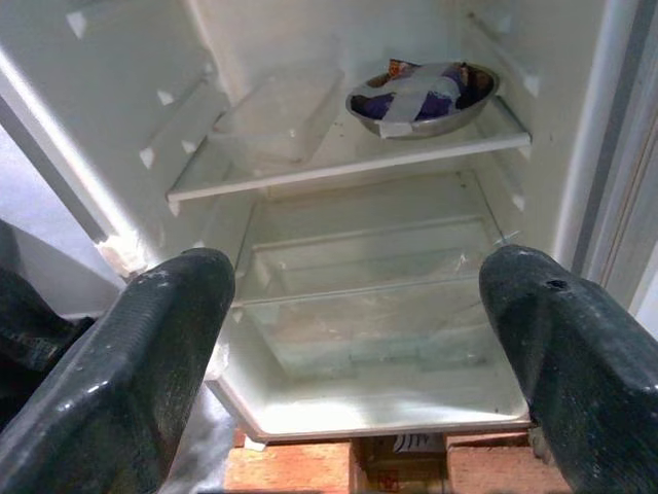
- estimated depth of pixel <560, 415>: 0.07 meters.
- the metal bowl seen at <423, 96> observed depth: 0.43 meters.
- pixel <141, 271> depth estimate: 0.41 meters.
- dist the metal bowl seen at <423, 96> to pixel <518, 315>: 0.39 meters.
